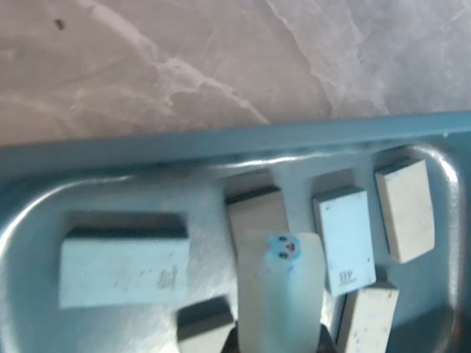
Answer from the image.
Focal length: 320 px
The way the white eraser seen at (x=402, y=183) must go, vertically in the frame, to land at the pale eraser seen at (x=367, y=316) is down.
The direction the white eraser seen at (x=402, y=183) must move sideways to be horizontally centred in the image is left.
